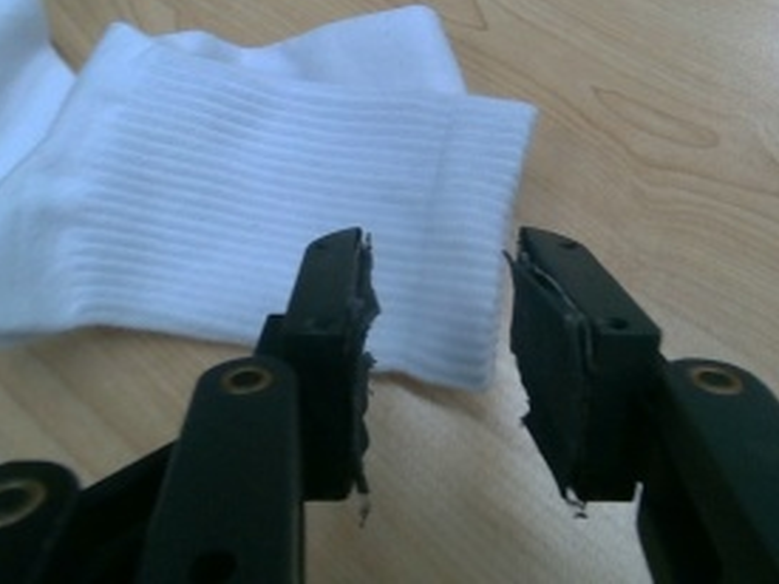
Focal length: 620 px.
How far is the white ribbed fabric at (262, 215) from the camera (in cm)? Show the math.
Actual span ≈ 12.0 cm
Opposite edges: (5, 180), (499, 249)
Apparent span = √((499 − 5)² + (249 − 180)²) = 499 px
Depth = focal length × actual span ÷ apparent span = 620 × 12.0 ÷ 499 = 14.9 cm
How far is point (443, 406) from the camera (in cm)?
14.6
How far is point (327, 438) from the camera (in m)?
0.08
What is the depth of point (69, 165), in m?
0.16
